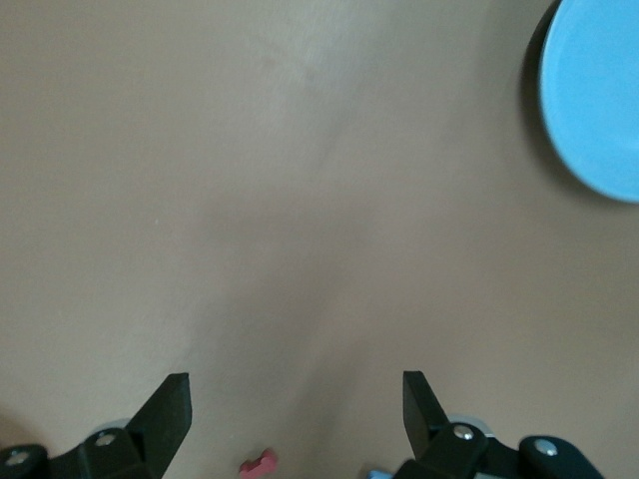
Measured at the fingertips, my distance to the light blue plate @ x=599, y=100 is 0.322 metres.
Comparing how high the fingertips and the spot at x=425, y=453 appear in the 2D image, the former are higher.
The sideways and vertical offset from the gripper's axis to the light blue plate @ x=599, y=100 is 0.234 metres to the right and 0.155 metres up.
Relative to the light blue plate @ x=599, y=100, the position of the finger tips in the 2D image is lower.
